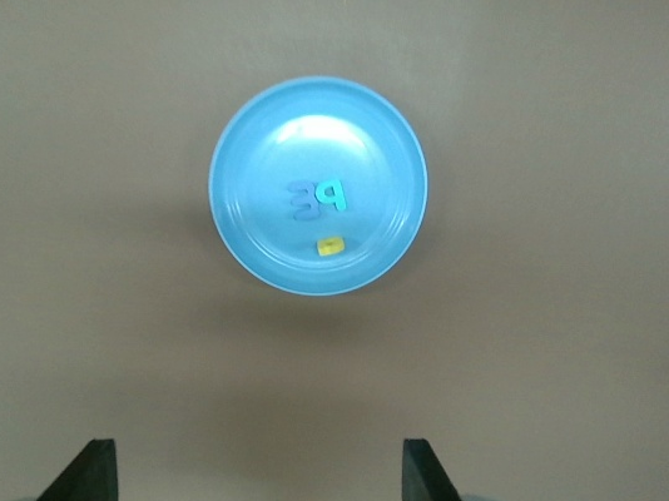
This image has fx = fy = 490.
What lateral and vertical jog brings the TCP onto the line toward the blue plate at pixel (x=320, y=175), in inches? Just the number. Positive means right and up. (+1.4, +4.7)
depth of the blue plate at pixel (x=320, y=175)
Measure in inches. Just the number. 17.9
